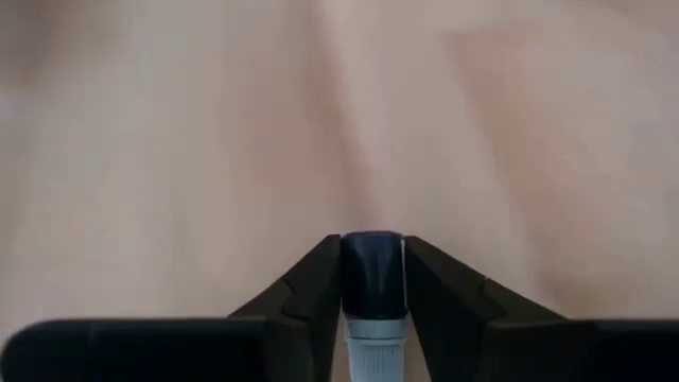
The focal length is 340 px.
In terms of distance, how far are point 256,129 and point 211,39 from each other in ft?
0.173

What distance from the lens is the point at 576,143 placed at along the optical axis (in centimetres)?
12.5

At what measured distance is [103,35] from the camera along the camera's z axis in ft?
0.517

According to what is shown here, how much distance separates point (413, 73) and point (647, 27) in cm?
9.8

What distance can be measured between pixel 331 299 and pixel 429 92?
93 mm

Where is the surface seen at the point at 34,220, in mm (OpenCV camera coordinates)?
(-118, 10, 130)

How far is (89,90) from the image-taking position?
0.485ft

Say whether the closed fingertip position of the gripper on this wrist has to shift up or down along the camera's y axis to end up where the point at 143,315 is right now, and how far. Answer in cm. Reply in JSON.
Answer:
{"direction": "down", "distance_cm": 2.2}

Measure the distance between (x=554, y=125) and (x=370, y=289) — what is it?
94mm

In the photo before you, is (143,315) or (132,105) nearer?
(143,315)

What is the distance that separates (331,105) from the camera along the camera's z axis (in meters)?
0.137

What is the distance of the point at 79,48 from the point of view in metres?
0.156

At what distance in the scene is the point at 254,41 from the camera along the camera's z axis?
15.0cm

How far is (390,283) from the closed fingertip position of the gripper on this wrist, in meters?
0.014

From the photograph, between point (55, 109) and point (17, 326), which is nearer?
point (17, 326)

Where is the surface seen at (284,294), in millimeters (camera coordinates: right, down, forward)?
(-11, 20, 68)

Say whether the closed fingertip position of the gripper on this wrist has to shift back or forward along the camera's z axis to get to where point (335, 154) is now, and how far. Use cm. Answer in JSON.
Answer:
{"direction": "forward", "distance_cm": 2.1}

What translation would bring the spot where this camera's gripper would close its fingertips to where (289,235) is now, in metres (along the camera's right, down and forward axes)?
(-0.029, -0.005, 0.012)

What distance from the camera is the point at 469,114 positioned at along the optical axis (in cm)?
13.2

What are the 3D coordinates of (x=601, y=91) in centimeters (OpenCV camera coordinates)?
(10.0, -4.0, 13.2)

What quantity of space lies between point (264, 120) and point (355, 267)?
0.072 m

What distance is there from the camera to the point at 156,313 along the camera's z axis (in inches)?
4.56

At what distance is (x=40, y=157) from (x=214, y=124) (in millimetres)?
73

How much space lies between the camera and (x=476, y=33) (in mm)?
144
